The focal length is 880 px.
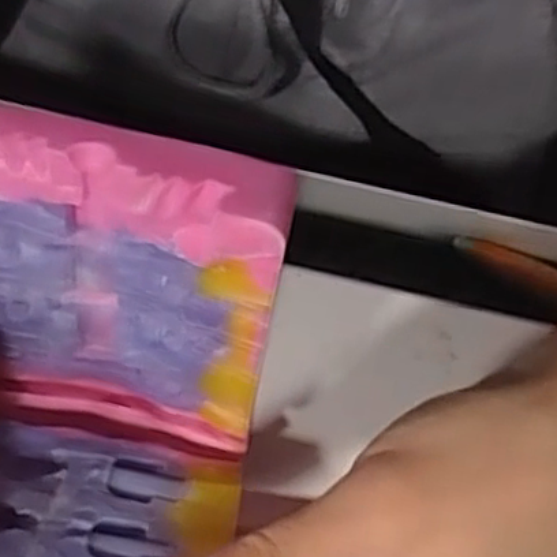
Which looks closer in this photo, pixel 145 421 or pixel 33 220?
pixel 33 220

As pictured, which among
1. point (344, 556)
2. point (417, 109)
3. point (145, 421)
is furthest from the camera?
point (417, 109)

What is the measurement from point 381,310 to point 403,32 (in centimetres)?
17.2

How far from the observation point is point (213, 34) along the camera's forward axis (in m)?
0.401

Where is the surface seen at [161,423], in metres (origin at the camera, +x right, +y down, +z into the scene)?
(-0.032, 0.040, 0.237)

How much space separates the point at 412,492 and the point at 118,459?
0.078 metres

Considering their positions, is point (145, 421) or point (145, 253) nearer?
point (145, 253)

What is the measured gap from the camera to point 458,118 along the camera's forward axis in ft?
1.391

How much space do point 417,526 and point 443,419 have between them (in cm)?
2.5

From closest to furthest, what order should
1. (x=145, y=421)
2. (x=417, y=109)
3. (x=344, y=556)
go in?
(x=344, y=556), (x=145, y=421), (x=417, y=109)

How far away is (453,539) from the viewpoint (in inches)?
7.08

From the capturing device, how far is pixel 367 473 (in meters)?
0.187

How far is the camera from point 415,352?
268 mm

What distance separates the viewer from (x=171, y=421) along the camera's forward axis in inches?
9.34

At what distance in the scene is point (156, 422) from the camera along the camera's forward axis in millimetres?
237

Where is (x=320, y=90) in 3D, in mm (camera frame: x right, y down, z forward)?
(19, -88, 422)

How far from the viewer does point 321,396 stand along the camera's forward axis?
0.854 ft

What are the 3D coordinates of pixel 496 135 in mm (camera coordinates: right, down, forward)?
(102, -67, 428)

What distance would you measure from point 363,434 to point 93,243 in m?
0.105

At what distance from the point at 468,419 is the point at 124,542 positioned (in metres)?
0.082

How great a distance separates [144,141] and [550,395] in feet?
0.338

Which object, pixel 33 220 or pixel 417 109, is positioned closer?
pixel 33 220

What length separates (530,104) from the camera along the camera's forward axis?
0.421 m
